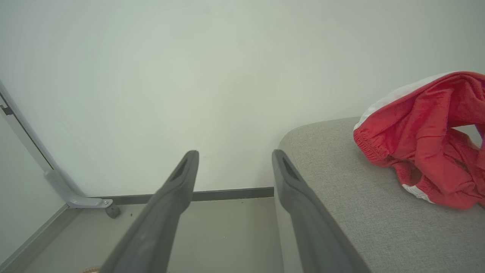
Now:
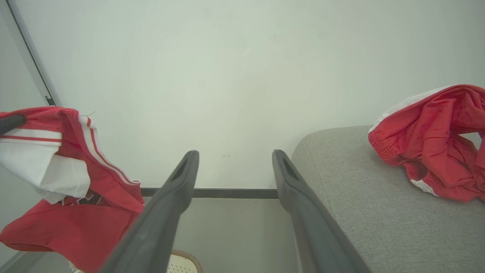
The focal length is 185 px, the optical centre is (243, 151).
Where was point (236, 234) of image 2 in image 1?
[222, 240]
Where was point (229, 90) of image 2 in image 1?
[202, 86]
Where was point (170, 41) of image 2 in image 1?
[130, 34]
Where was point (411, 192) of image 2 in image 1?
[403, 198]
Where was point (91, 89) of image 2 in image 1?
[50, 93]
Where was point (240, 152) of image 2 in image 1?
[220, 152]
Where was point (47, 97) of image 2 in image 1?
[3, 106]
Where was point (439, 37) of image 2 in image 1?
[426, 17]
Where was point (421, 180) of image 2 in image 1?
[414, 186]
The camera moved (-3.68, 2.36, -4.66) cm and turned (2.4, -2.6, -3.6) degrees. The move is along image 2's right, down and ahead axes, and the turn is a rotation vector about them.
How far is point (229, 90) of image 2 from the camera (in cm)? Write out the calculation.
Same point in image 1: (202, 86)
Lens distortion: small
Corrected for the turn = (202, 86) rotated by (-2.4, 2.6, 3.6) degrees = (215, 93)
Parallax in x = 215 - 229 = -14 px
Pixels from centre = 215 - 243 = -28 px
Depth = (focal length * move right - pixels from centre * move ahead) / parallax = (185 * (-3.68) - (-28) * (-4.66)) / (-14) = (-680.8 - 130.48) / (-14) = -811.28 / (-14) = 57.9 cm
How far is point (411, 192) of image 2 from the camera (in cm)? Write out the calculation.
Same point in image 1: (403, 198)
Lens distortion: too large to triangulate
Estimated depth ≈ 26.7 cm
